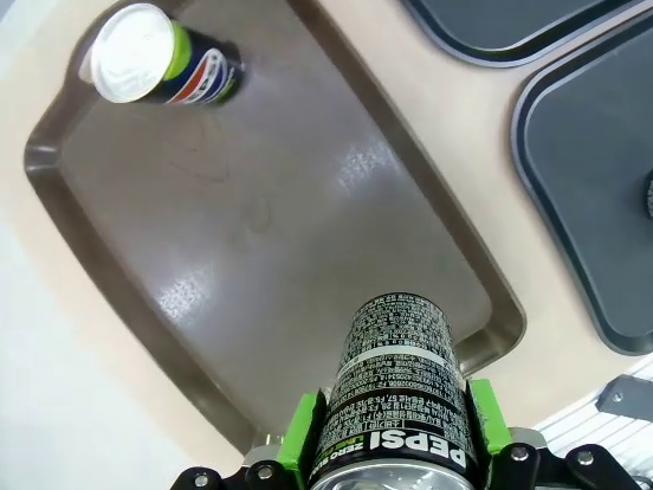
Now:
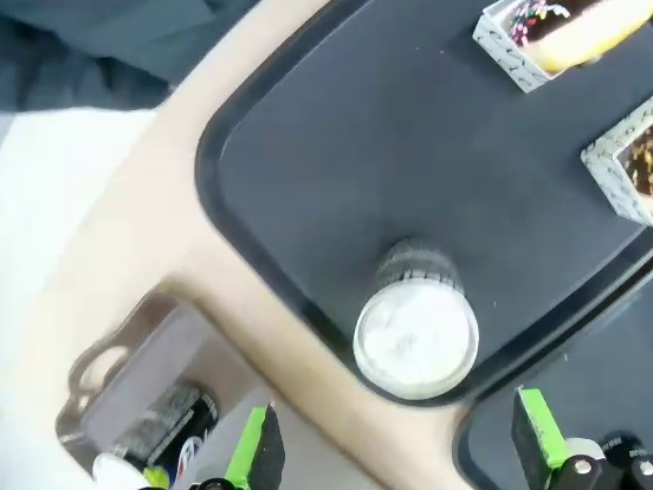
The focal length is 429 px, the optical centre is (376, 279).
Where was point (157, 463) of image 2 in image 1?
[185, 31]
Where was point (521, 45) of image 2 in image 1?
out of view
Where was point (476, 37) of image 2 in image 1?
out of view
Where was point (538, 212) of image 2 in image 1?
out of view
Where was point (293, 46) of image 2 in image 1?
out of view
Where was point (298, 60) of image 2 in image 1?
out of view
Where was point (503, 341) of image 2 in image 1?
[559, 20]
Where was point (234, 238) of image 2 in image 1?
out of view
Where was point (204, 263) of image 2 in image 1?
out of view
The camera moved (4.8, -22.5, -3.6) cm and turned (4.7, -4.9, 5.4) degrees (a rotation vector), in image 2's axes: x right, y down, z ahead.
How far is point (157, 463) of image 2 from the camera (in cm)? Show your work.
Match in image 1: (185, 31)
Lens distortion: too large to triangulate
Depth by eye ~ 23.7 cm
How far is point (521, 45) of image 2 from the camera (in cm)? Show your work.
Match in image 1: out of view, so can't triangulate
Depth by eye ~ 18.6 cm
